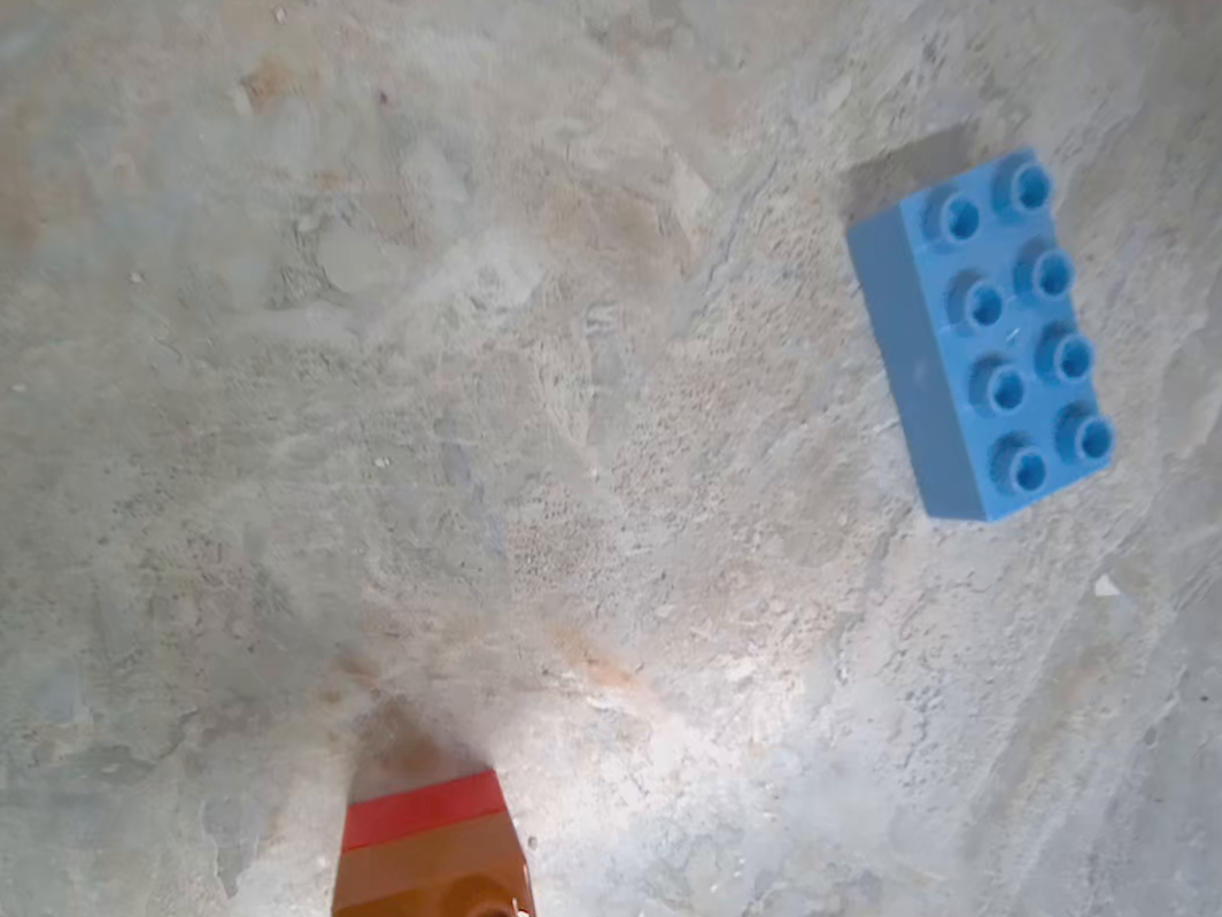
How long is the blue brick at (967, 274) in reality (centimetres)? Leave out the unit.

6.0

